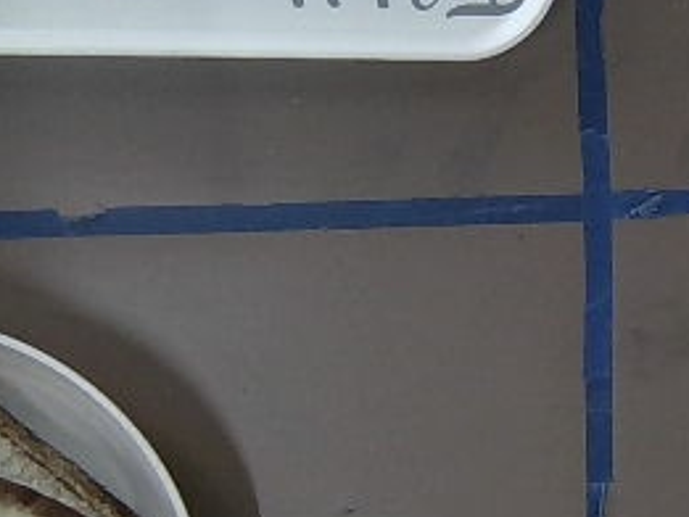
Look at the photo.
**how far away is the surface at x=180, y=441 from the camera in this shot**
18.1 inches.

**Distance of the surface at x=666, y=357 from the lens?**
17.0 inches.

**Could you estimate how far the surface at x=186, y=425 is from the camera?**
18.1 inches.

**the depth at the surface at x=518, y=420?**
17.4 inches.

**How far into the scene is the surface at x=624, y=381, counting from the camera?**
17.1 inches.

